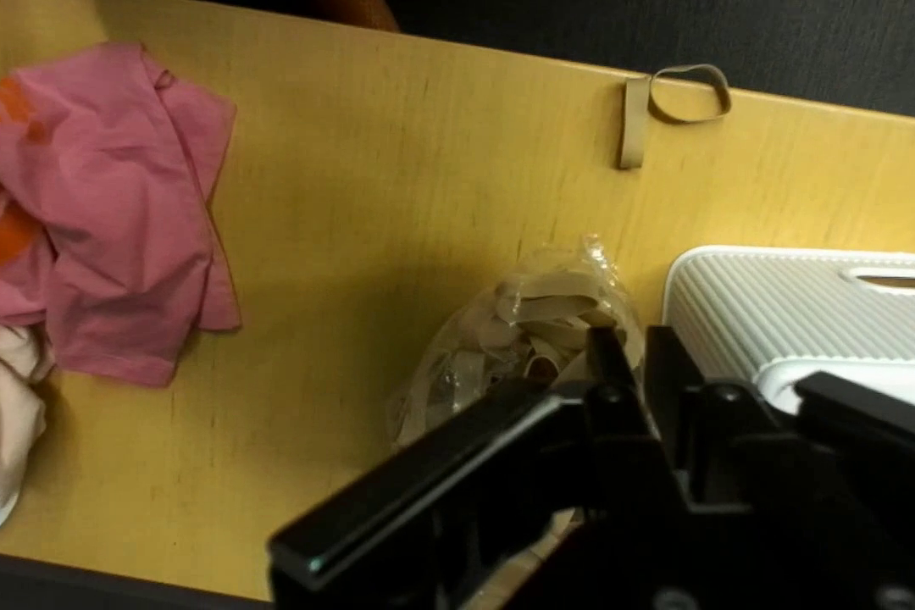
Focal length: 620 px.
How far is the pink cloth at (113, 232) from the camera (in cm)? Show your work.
Actual size ≈ 22.2 cm
Endpoints: (113, 43), (113, 376)
Size in the image = 376 − 43 = 333 px
Distance from the camera = focal length × actual size / size in the image = 620 × 22.2 / 333 = 41.3 cm
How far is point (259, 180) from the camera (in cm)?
40.4
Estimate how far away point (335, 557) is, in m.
0.083
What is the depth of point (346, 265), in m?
0.418
